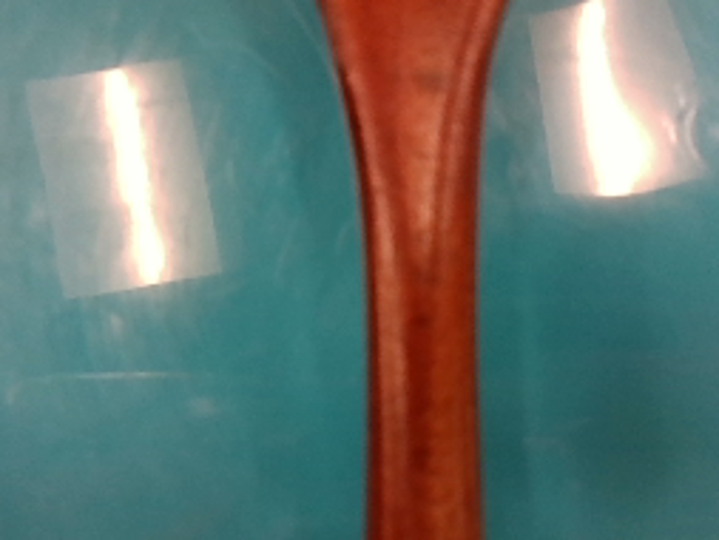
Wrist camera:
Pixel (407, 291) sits 8.7 cm from the camera.
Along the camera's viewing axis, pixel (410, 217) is 8.7 cm out.
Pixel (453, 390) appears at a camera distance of 8.7 cm.
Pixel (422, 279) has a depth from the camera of 8.7 cm.
